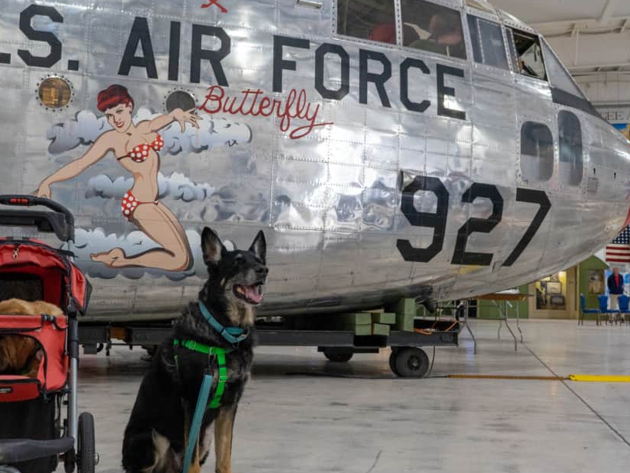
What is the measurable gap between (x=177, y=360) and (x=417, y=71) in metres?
5.94

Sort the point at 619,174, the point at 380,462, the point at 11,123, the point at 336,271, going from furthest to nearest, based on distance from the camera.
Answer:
the point at 619,174
the point at 336,271
the point at 11,123
the point at 380,462

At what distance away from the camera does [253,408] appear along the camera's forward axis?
21.7ft

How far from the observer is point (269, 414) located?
6304 mm

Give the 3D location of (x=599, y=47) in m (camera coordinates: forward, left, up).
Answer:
(32.96, -12.37, 8.23)

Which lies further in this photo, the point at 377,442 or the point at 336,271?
the point at 336,271

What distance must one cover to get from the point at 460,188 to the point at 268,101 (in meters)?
2.50

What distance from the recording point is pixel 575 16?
26.1 meters

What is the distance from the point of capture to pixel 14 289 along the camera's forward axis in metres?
4.11

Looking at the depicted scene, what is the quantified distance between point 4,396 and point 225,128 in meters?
4.94

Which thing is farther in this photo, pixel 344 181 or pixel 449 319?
pixel 449 319

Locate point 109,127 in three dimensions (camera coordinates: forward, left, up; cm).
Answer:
(723, 202, 107)

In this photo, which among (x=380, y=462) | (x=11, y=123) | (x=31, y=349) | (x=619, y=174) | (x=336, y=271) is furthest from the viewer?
(x=619, y=174)

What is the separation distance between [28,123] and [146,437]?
4.37 metres

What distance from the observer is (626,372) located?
10.4 meters

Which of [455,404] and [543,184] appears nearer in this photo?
[455,404]

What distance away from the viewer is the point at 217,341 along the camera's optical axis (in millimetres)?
3574

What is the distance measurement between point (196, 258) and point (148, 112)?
154cm

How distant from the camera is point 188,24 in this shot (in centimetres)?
765

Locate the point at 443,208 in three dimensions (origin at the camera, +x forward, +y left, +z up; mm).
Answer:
(8656, -1477, 319)

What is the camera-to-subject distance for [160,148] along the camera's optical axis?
739 cm

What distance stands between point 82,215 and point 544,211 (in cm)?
547

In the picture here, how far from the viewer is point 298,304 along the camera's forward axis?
841 cm
